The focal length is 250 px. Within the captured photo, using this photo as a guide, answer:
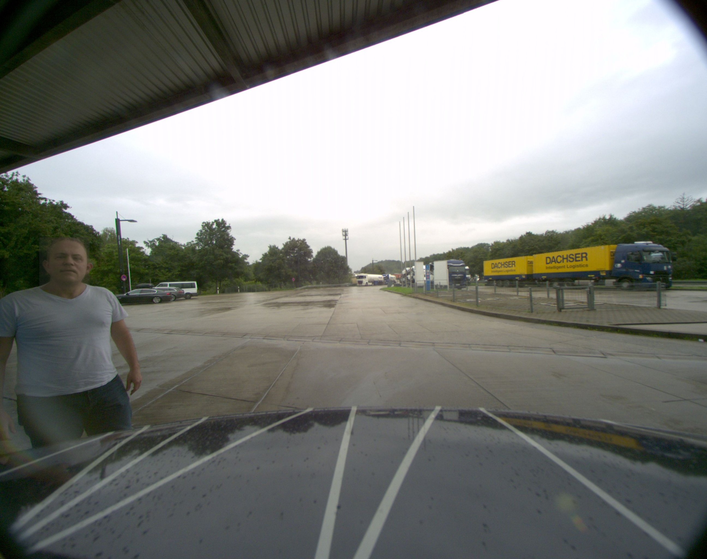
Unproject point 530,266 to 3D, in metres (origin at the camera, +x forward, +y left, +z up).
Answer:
(30.19, -21.38, 1.89)

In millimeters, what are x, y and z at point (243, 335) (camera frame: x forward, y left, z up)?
(7890, 3545, -1684)

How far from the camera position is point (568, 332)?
7033mm

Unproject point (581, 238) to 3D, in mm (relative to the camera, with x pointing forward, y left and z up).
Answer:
(39941, -36373, 6956)

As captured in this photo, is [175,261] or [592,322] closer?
[592,322]

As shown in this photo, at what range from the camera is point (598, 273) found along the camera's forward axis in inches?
889

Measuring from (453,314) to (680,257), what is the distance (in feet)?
145

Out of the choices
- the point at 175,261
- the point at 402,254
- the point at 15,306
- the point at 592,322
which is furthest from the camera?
the point at 175,261

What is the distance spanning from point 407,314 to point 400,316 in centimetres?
57

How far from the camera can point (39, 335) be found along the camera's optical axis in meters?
1.40

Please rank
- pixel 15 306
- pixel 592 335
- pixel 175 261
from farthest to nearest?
pixel 175 261
pixel 592 335
pixel 15 306

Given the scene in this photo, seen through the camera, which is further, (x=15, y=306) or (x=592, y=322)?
(x=592, y=322)

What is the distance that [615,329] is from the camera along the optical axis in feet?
21.6

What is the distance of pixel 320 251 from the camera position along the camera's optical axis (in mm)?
67190

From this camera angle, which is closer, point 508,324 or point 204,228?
point 508,324

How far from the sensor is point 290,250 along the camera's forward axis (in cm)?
5842

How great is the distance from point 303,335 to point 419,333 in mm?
3509

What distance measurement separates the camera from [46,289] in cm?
136

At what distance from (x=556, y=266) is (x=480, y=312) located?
76.5ft

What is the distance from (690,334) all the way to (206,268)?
4848 centimetres

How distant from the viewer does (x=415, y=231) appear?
95.3 feet

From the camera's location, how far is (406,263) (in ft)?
112

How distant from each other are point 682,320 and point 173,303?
3050 centimetres
